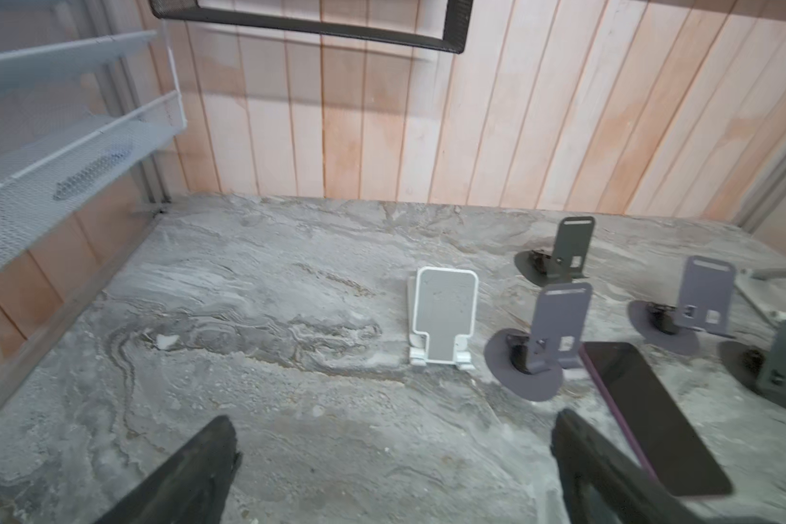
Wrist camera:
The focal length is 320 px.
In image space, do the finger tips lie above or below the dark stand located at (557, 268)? In the shot, the finger tips are below the dark stand located at (557, 268).
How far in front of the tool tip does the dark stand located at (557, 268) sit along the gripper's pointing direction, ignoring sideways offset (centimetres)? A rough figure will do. Roughly 33 cm.
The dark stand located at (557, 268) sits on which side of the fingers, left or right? Right for the dark stand located at (557, 268).
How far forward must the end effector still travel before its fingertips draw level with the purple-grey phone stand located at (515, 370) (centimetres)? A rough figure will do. 20 cm ahead.
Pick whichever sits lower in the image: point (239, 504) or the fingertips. Point (239, 504) is lower in the image.
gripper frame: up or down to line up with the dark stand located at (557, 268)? The gripper should go down.
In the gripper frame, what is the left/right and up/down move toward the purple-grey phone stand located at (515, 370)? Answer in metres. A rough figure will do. Move 0.14 m right and 0.18 m down.
